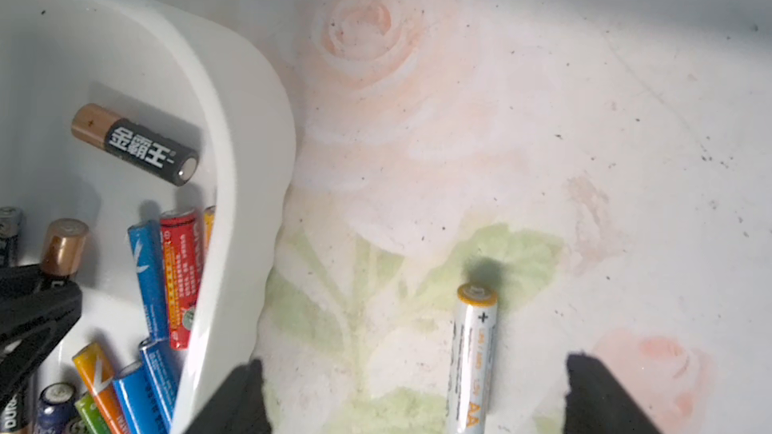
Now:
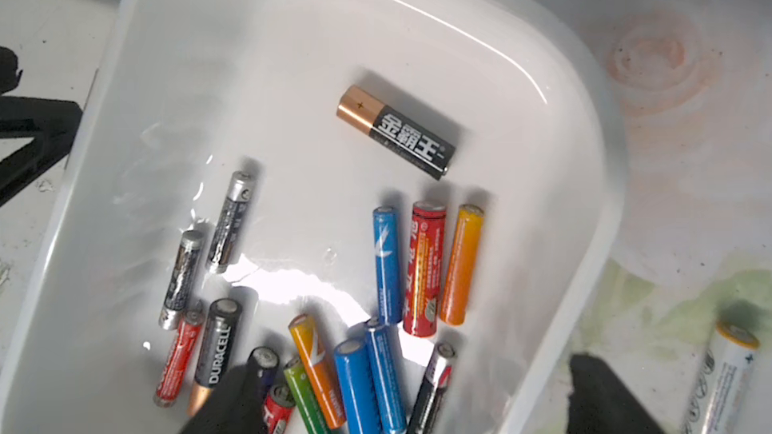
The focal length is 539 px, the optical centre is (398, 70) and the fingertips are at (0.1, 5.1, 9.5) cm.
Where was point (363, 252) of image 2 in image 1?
[128, 271]
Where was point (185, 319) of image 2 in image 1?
out of view
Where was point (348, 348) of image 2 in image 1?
[127, 371]
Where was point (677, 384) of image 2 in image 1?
[441, 355]
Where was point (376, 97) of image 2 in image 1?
[111, 111]
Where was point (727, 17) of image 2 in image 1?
out of view
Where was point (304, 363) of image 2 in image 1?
[90, 393]
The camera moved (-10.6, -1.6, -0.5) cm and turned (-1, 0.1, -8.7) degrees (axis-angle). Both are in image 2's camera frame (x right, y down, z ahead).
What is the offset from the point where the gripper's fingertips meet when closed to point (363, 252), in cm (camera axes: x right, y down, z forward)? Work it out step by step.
Match in image 1: (128, 271)
Lens distortion: small
With the camera's turn undone = (128, 271) rotated by (1, -0.1, 8.7) degrees = (102, 218)
Shift in x = 102 - 363 = -261 px
Pixels from centre = 102 - 398 = -296 px
Depth = (focal length * move right - pixels from centre * move ahead) / shift = (539 * (-10.6) - (-296) * (-0.5)) / (-261) = (-5713.4 - 148) / (-261) = -5861.4 / (-261) = 22.5 cm
Right of the camera ≈ -1.4 cm
Down from the camera ≈ 7.0 cm
From the fingertips = (right, down, depth) - fingertips = (-1.4, 7.0, 22.5) - (0.1, 5.1, 9.5) = (-1.5, 1.9, 13.0) cm
Between the fingers? no
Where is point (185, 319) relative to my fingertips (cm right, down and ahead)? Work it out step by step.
Match in image 1: out of view, so can't triangulate
Estimated depth ≈ 24.6 cm
Right of the camera ≈ -9.8 cm
Down from the camera ≈ 10.6 cm
From the fingertips = (right, down, depth) - fingertips = (-9.8, 10.6, 24.6) - (0.1, 5.1, 9.5) = (-9.9, 5.5, 15.1) cm
Between the fingers? no
